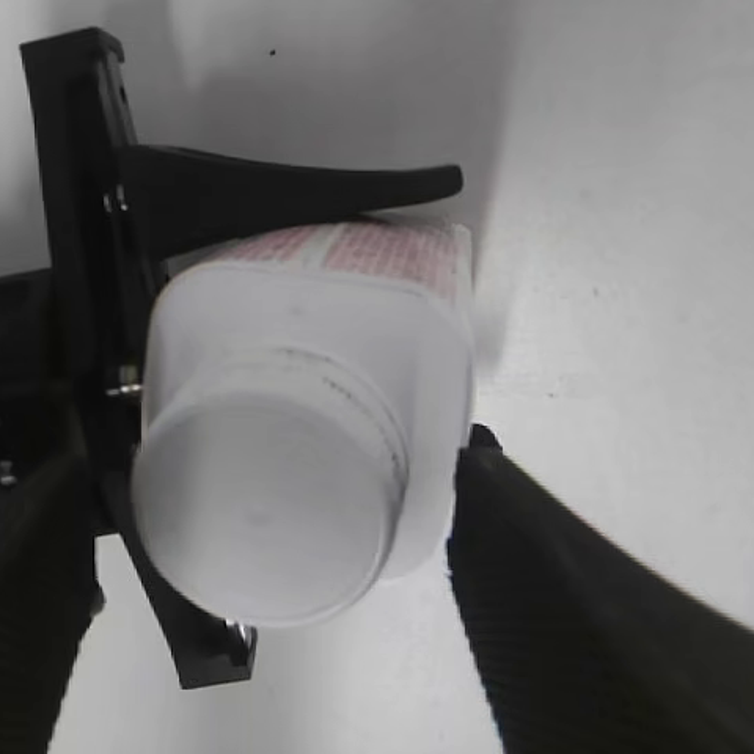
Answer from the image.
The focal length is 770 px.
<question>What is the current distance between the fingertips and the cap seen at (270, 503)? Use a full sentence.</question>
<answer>Measured at the fingertips, my distance to the cap seen at (270, 503) is 0.7 inches.</answer>
